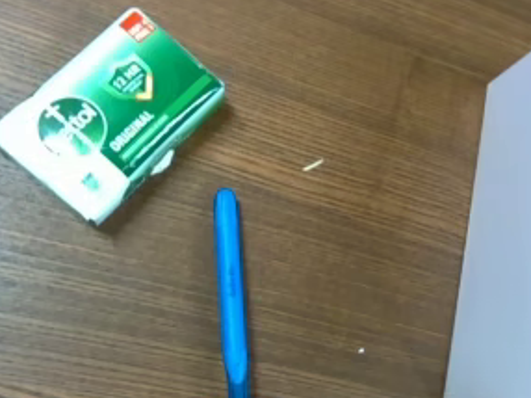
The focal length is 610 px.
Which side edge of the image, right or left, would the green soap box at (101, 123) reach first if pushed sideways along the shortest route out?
left
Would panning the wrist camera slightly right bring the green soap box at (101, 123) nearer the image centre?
no
